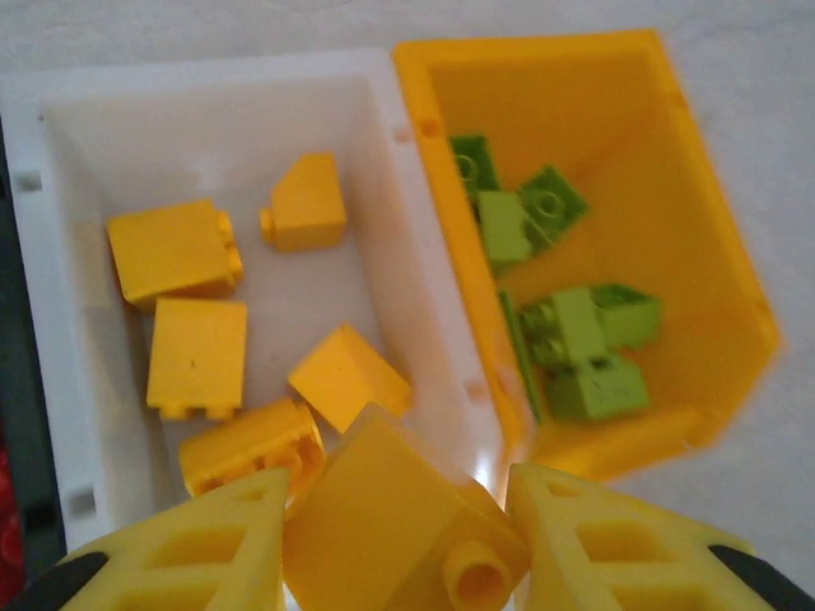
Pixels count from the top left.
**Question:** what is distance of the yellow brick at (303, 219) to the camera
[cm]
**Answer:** about 20.1 cm

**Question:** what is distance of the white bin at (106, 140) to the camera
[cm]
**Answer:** about 16.8 cm

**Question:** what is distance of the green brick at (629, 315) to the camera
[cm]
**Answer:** about 22.3 cm

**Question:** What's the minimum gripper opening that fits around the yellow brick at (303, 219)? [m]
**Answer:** about 0.029 m

